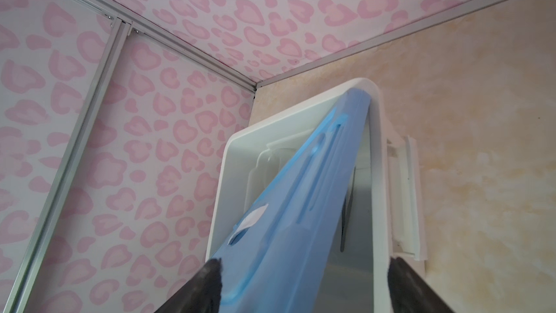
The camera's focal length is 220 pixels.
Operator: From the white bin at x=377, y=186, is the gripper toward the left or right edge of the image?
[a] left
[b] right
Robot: [a] left
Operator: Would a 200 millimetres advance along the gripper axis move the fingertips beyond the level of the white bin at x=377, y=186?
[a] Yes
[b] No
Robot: [a] Yes
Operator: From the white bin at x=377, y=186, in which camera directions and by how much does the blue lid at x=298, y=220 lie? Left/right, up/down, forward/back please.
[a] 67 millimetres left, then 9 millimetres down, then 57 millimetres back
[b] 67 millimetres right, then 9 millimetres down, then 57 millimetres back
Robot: [a] 67 millimetres left, then 9 millimetres down, then 57 millimetres back
